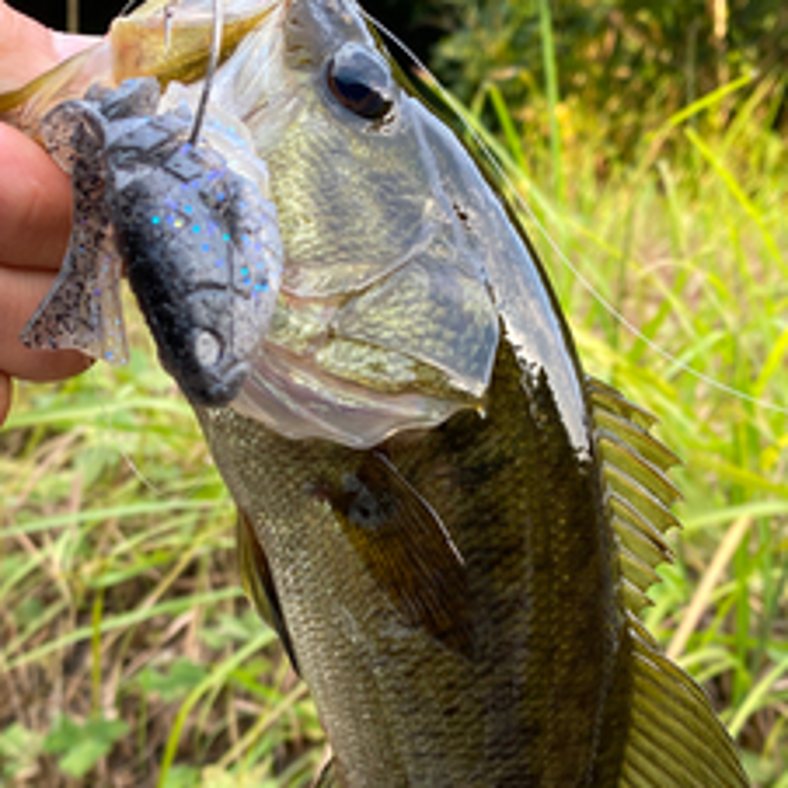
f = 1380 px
Input: Work out how far the point at [559, 493] is from the fishing lure at [162, 235].
Output: I get 8.7 cm.
Input: Work out how far the point at [339, 294] is from the point at [604, 615].
Output: I get 8.2 cm.
Input: What's the difference between how far the point at [604, 615] is and how far the fishing lure at [162, 235] is from the camera?
Output: Approximately 5.5 cm.
